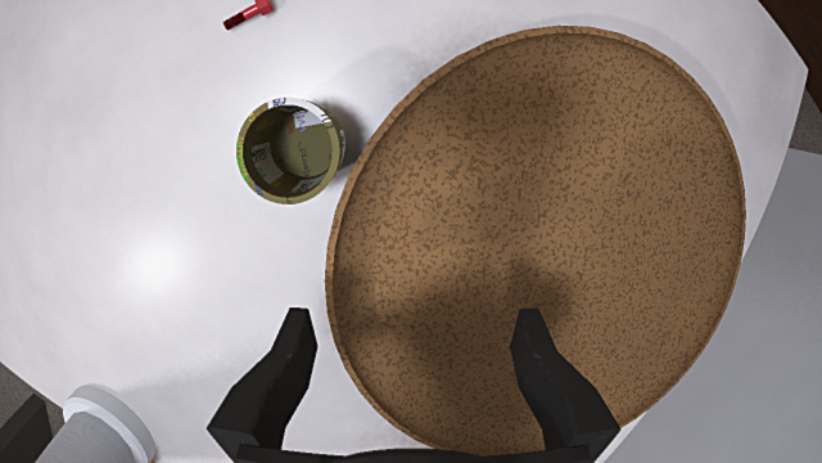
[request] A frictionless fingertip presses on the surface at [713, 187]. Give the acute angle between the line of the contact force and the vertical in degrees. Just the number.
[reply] 29
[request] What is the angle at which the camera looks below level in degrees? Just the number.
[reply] 73
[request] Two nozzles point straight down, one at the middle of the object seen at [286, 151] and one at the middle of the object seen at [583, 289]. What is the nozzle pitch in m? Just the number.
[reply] 0.161
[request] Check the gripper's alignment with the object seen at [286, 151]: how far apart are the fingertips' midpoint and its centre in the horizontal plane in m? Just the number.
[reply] 0.083
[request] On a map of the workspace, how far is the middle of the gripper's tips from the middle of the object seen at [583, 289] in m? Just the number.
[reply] 0.095
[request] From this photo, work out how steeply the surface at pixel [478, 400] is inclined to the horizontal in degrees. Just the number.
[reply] 0
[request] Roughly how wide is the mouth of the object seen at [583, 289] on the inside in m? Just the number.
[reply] 0.262
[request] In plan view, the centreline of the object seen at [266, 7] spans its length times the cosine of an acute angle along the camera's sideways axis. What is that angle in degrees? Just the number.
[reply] 22
